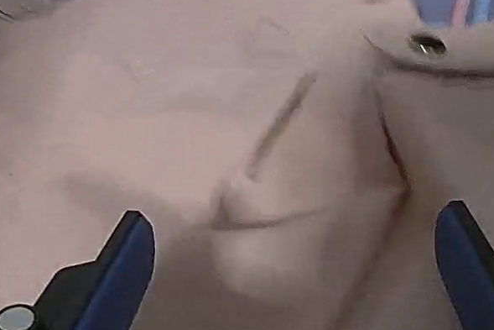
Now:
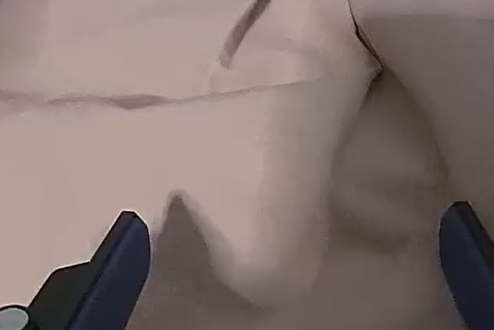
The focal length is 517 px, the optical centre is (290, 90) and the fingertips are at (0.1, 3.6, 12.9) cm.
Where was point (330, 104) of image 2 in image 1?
[356, 227]
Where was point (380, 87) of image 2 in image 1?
[404, 210]
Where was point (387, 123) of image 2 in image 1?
[407, 249]
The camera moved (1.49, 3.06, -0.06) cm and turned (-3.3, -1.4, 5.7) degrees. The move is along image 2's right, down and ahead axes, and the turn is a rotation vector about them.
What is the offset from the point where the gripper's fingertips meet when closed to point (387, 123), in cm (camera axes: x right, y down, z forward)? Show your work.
Match in image 1: (407, 249)
Lens distortion: too large to triangulate
Depth ≈ 15.2 cm
Right of the camera = (x − centre x) × depth ÷ focal length = (387 − 290) × 15.2 ÷ 517 = 2.9 cm
Down from the camera = (y − centre y) × depth ÷ focal length = (123 − 90) × 15.2 ÷ 517 = 1.0 cm
From the fingertips = (right, down, depth) − fingertips = (2.9, 1.0, 15.2) − (0.1, 3.6, 12.9) = (2.8, -2.6, 2.3) cm
Between the fingers? no
